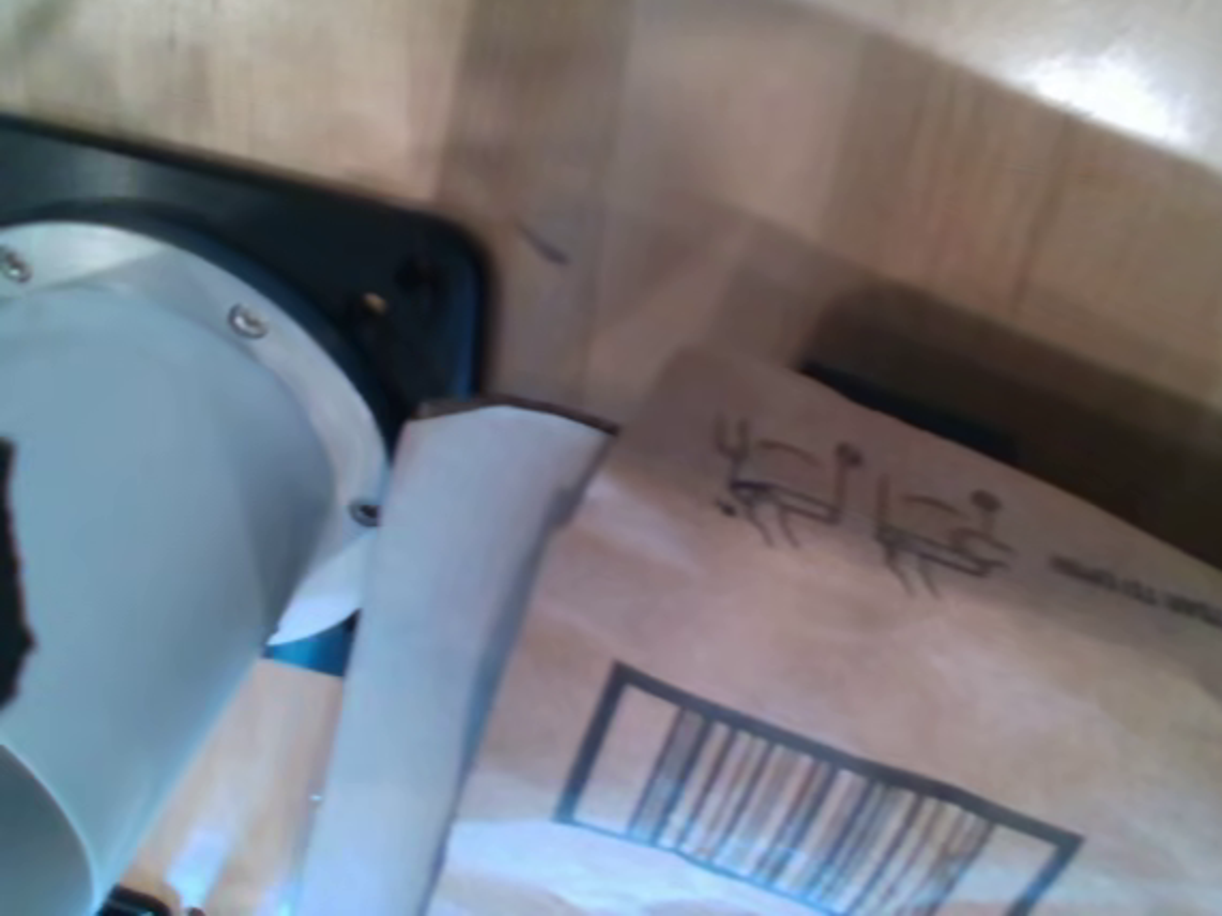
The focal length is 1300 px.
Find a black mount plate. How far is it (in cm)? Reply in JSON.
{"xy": [382, 283], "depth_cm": 28.4}
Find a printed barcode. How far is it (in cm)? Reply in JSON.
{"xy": [681, 775], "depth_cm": 20.2}
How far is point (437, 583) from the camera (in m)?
0.217
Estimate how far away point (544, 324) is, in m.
0.289
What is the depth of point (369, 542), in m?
0.312
